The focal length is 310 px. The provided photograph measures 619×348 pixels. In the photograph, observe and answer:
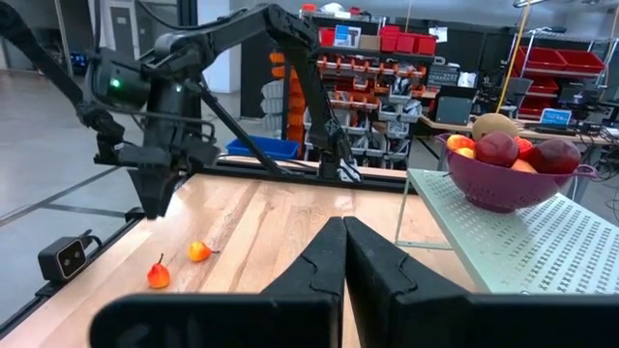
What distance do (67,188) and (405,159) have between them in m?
2.869

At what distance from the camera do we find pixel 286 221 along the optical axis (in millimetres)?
651

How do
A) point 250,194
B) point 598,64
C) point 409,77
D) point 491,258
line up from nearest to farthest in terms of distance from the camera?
point 491,258
point 250,194
point 409,77
point 598,64

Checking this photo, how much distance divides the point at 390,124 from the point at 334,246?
2.553 meters

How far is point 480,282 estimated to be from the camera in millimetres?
279

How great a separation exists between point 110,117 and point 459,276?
0.907m

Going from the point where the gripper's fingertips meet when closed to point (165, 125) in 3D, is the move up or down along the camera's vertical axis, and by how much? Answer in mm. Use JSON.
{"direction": "up", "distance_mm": 90}

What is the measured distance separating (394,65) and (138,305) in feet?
8.649

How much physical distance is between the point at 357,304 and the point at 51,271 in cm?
50.8

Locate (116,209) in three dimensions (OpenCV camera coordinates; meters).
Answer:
(-1.514, 0.261, 2.403)

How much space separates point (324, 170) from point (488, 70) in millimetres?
5155

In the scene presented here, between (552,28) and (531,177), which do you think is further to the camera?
(552,28)

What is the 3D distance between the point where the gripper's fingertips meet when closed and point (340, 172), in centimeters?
75.9

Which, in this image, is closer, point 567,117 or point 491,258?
point 491,258

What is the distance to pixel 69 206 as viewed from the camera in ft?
7.816

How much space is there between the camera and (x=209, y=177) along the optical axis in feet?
2.776

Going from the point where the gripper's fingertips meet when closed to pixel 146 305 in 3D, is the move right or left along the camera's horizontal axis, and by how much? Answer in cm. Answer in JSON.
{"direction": "left", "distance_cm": 2.9}

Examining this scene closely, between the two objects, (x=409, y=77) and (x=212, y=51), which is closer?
(x=212, y=51)

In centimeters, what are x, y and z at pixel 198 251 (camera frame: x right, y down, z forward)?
(-18.2, 12.2, 50.0)

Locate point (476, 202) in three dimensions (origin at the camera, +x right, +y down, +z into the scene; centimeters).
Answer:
(21.9, 3.6, 41.5)

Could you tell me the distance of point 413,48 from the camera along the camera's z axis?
240.5cm

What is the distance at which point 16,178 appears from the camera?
2.717 m

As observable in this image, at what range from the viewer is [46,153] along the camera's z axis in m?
3.334

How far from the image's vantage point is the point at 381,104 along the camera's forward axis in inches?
97.90

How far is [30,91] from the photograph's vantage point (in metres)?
5.271

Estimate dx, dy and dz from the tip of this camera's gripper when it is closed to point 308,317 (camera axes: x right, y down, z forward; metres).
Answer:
(-0.011, -0.003, -0.074)

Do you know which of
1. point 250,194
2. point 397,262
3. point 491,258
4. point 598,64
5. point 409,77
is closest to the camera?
point 397,262
